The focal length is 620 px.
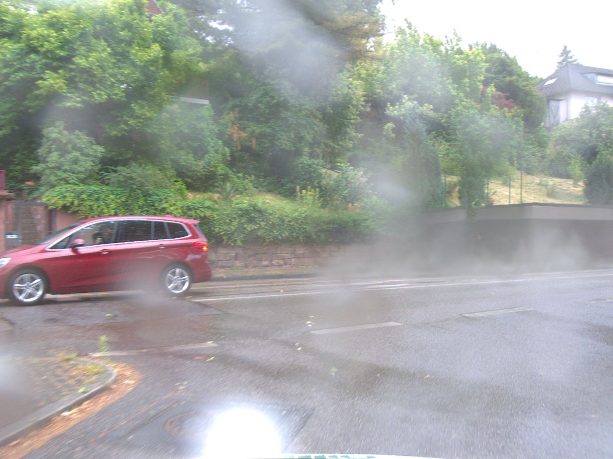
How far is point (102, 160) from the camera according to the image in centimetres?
2288

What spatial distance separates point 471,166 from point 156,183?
15.0 m

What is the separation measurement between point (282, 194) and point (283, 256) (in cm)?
597

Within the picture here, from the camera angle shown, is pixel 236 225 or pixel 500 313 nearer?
pixel 500 313

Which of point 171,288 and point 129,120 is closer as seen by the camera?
point 171,288

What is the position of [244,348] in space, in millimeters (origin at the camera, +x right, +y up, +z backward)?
(-743, -1356, -7403)

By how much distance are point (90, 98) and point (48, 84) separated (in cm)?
141

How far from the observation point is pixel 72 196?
60.5ft

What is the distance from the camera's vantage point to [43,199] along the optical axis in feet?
64.6

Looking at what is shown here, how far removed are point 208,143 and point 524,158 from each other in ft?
114

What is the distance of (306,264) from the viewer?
23125mm

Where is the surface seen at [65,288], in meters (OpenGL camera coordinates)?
(-4.41, -1.04, -11.22)

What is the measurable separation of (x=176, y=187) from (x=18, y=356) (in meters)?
14.8

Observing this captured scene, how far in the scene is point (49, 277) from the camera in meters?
11.0

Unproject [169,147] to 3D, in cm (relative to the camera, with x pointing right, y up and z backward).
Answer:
(-533, 307, -2395)

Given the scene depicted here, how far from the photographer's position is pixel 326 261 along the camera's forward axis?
2369 centimetres

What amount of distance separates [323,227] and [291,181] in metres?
5.44

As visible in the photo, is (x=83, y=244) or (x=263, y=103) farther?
(x=263, y=103)

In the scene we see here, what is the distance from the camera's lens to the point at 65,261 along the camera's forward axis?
1126cm

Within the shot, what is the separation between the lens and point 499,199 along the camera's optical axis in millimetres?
38130

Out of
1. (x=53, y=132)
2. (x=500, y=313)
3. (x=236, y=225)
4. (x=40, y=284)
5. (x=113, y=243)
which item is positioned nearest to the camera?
(x=500, y=313)

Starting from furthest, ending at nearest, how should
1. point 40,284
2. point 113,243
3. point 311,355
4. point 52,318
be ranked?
point 113,243 > point 40,284 > point 52,318 > point 311,355

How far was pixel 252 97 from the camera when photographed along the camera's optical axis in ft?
92.8
